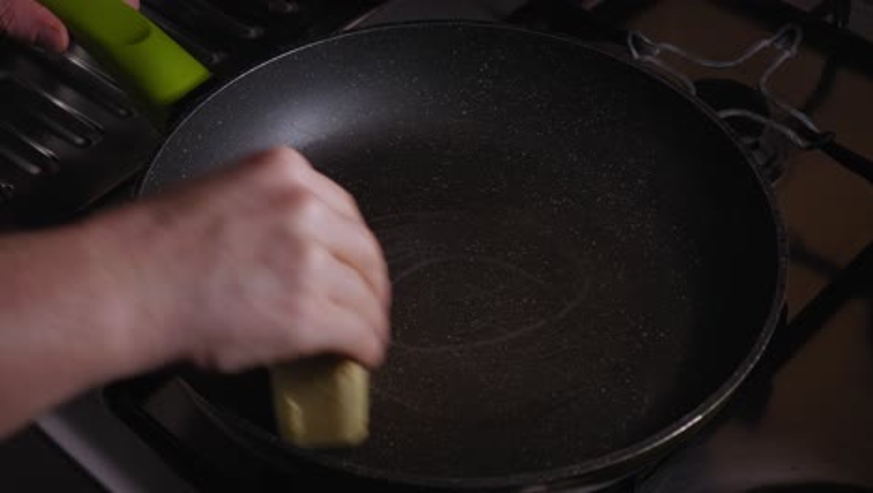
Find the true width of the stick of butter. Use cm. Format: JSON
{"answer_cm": 4.0}

